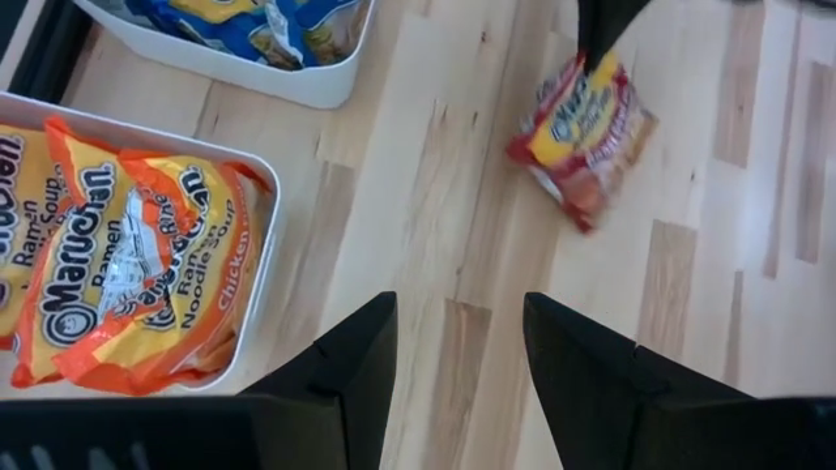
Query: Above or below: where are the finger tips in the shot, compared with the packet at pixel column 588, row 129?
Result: below
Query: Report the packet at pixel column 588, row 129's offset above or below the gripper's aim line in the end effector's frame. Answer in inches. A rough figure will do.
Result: 1in up
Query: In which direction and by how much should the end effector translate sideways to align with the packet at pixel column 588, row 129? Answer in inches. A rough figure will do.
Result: 5in to the right
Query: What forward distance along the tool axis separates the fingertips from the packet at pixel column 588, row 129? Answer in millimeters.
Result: 247mm
